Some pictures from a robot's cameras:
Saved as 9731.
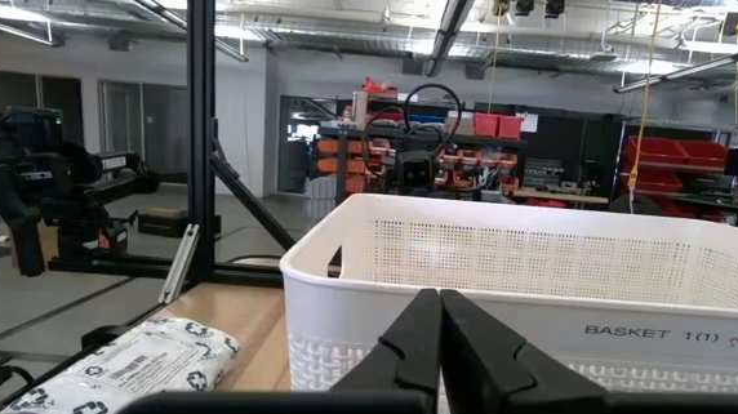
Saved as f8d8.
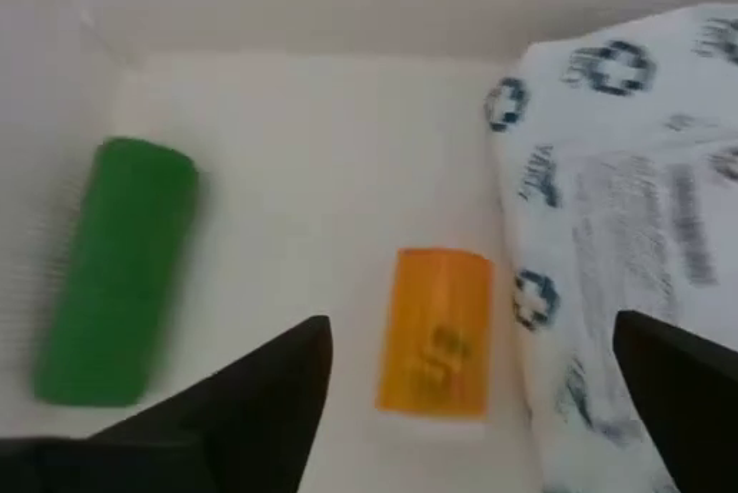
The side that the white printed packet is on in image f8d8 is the right.
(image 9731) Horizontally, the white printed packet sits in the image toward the left.
